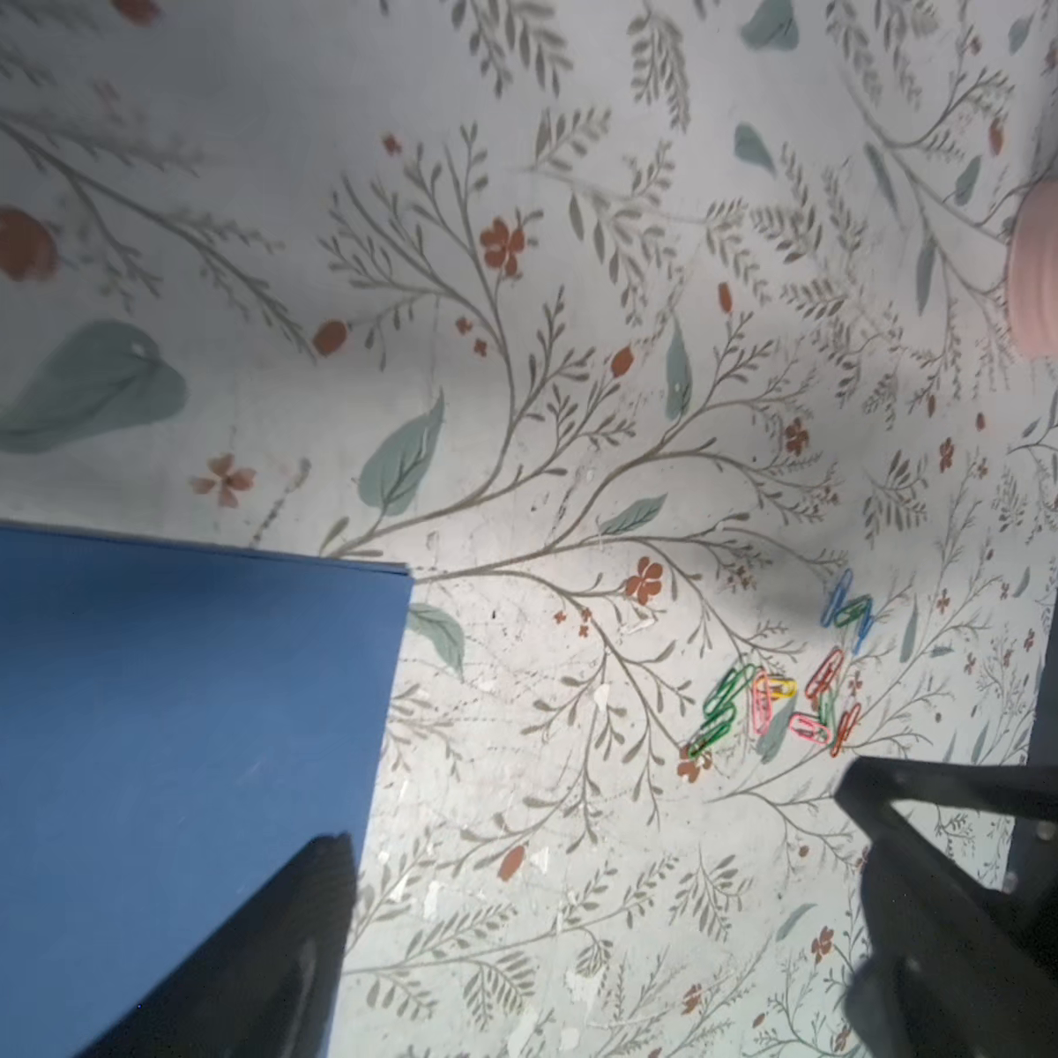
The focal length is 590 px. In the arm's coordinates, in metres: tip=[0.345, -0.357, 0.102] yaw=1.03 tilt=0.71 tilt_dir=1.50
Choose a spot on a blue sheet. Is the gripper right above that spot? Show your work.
Blue sheet: pixel (63, 729)
Going straight down, the gripper lands at: (413, 686)
Error right in the picture ≈ -0.070 m
Error up in the picture ≈ 0.009 m (as if seen from straight overhead; perspective puts the point's pixel below the landing spot)
Picture right, in the arm's axes = (cos(yaw), sin(yaw)) = (cos(1.03), sin(1.03)) = (0.515, 0.857)
Picture up, in the arm's axes = (-sin(yaw), cos(yaw)) = (-0.857, 0.515)
Move = error right · picture right + error up · picture up = -0.070 · (0.515, 0.857) + 0.009 · (-0.857, 0.515) = (-0.044, -0.055) m
Goal = tip + move = (0.345, -0.357) + (-0.044, -0.055) = (0.301, -0.412) m
Length of the move = √((-0.044)² + (-0.055)²) = 0.070 m
Lined up (within 0.02 m)? 0.070 ≥ 0.02, so no
